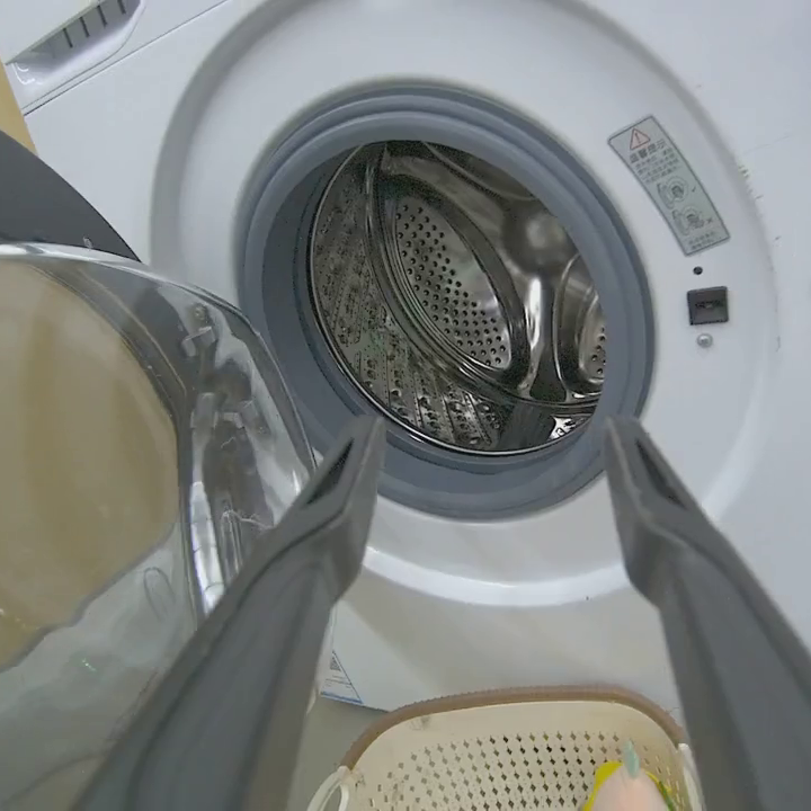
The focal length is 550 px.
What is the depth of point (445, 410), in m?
0.789
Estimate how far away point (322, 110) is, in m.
0.369
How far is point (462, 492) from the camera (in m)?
0.487
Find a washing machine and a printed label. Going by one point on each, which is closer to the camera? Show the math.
Washing machine: at (562, 277), depth ≈ 72.0 cm
Printed label: at (643, 144), depth ≈ 30.3 cm
Compare the depths: 30.3 < 72.0
Answer: printed label
